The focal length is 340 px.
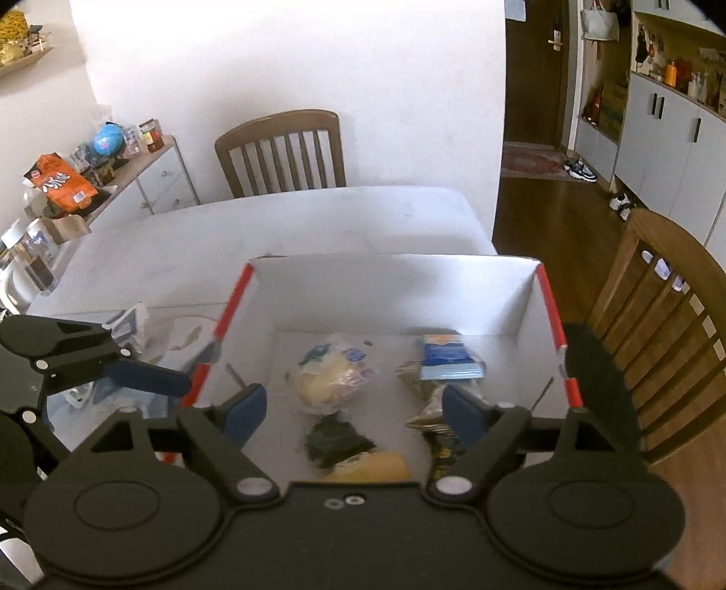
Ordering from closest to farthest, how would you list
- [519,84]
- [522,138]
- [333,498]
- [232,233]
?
1. [333,498]
2. [232,233]
3. [519,84]
4. [522,138]

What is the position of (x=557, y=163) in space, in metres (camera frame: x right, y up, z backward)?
(1.646, 1.208, -2.212)

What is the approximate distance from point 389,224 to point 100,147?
4.249ft

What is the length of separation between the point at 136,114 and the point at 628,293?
1775mm

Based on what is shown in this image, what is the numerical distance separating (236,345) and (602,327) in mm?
803

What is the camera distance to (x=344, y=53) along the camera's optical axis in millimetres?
891

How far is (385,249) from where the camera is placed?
478mm

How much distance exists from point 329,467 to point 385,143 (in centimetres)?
116.3

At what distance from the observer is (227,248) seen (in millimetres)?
536

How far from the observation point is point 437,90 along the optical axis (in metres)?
0.968

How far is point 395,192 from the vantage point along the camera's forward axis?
58.4cm

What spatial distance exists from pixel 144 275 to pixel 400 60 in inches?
39.92

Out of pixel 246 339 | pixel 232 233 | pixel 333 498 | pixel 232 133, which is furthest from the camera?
pixel 232 133

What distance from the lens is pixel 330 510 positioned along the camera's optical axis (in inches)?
1.94

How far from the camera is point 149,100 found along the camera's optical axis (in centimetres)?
97.3

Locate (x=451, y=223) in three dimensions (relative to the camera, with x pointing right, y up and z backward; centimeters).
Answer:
(15.0, 13.8, -50.4)

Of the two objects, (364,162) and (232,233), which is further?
(364,162)

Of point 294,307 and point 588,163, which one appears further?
point 588,163

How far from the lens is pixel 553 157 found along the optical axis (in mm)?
2279

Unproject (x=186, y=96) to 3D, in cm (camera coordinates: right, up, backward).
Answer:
(-65.3, 82.5, -98.5)

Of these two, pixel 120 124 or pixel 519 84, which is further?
pixel 519 84

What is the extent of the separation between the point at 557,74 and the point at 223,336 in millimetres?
3121

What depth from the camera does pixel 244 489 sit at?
0.172 ft
